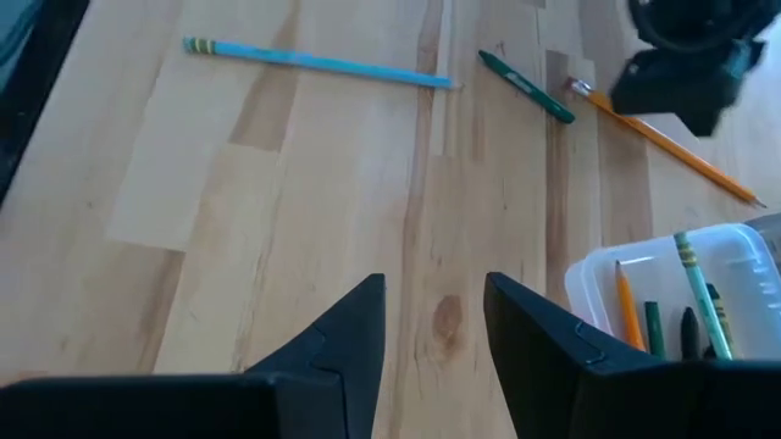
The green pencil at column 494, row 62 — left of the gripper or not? No.
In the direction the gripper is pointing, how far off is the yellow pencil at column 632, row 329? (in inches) 4.6 in.
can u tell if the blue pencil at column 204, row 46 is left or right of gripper Left.
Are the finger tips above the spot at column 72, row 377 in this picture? Yes.
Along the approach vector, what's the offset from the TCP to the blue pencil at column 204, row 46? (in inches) 7.0 in.
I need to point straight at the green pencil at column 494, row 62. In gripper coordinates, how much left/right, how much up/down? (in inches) Right 2.4 in, then up 2.5 in.
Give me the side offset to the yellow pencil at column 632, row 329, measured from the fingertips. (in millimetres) Right 140 mm.
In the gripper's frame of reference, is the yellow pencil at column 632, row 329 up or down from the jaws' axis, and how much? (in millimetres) Down 99 mm.
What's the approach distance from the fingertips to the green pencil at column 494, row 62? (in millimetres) 223 mm.
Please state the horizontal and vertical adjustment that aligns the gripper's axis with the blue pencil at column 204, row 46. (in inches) Left 5.3 in, then up 2.8 in.
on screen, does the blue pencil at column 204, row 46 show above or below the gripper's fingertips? Above.
